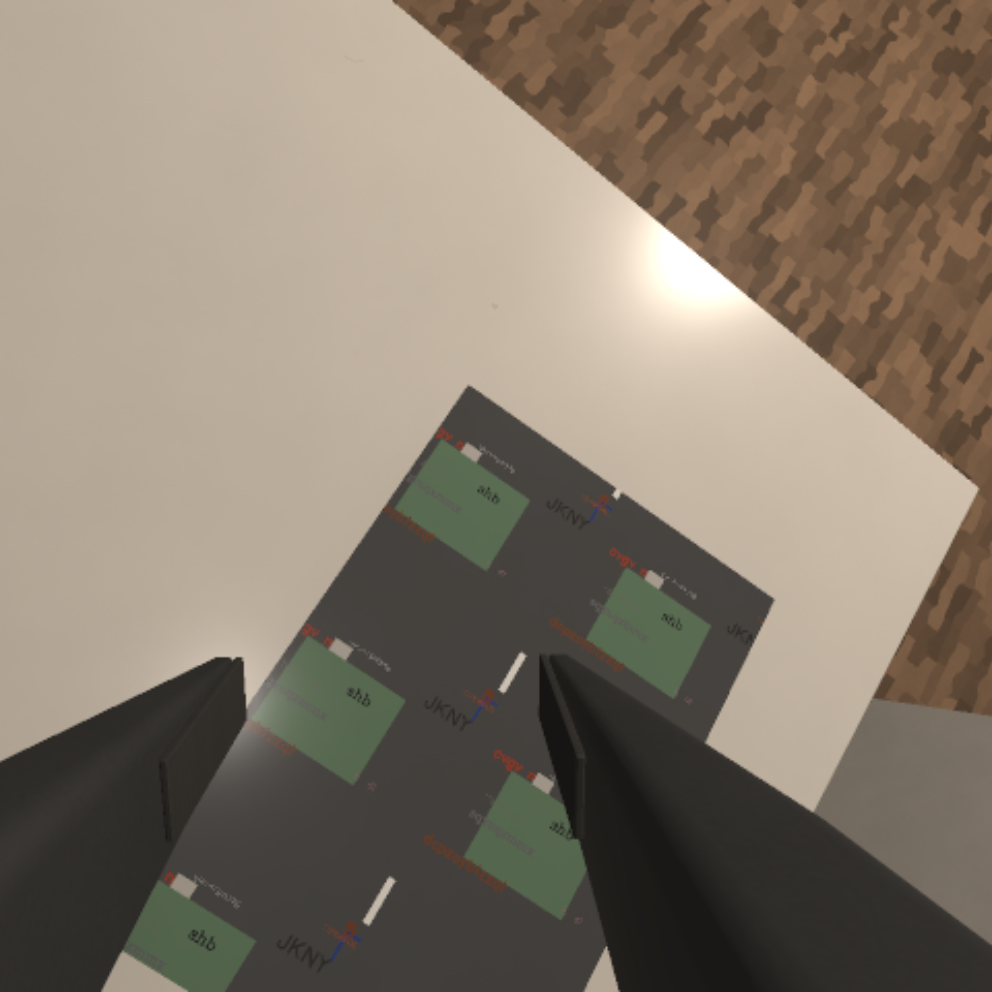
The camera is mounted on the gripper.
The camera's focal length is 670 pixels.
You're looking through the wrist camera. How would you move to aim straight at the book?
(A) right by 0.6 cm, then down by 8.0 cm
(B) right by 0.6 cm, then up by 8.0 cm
(A) right by 0.6 cm, then down by 8.0 cm
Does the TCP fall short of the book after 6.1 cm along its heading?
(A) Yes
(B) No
(A) Yes
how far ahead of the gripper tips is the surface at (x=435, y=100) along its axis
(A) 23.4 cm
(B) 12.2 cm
(A) 23.4 cm
